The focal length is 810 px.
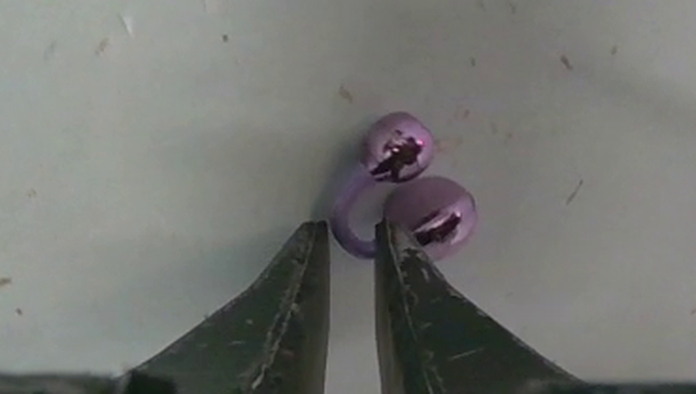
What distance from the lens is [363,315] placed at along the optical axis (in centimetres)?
17.0

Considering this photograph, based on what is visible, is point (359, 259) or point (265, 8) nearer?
point (265, 8)

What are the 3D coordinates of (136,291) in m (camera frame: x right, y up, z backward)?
(-0.034, -0.015, -0.133)

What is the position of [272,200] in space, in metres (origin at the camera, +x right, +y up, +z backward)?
(-0.013, 0.000, -0.143)

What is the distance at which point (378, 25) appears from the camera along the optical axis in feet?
0.465

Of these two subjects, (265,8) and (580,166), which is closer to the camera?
(265,8)

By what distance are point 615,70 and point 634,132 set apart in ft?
0.079

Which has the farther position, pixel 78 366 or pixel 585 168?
pixel 585 168

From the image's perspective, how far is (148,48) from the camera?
11.7 centimetres

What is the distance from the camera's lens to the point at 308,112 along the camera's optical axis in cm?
14.0

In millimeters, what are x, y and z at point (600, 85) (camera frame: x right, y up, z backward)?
(60, 27, -193)

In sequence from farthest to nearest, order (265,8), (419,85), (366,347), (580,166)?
(580,166) → (366,347) → (419,85) → (265,8)

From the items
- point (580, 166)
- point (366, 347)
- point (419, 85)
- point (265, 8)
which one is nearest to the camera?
point (265, 8)

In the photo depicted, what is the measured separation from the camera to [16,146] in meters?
0.110

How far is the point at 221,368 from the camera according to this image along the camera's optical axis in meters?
0.081

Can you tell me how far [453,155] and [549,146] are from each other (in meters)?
0.033

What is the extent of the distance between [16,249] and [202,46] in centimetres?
4.0

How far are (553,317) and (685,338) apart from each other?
0.092 metres

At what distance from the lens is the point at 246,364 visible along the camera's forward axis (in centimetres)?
8.3

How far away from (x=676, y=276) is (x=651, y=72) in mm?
84

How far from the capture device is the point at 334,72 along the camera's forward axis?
0.459 feet

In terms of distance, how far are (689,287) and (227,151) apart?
196 millimetres

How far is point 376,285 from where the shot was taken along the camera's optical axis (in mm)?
131
